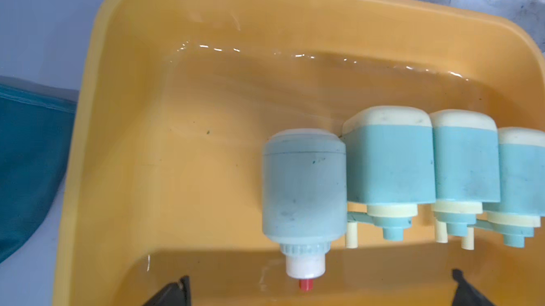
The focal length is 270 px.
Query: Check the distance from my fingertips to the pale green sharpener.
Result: around 2.5 inches
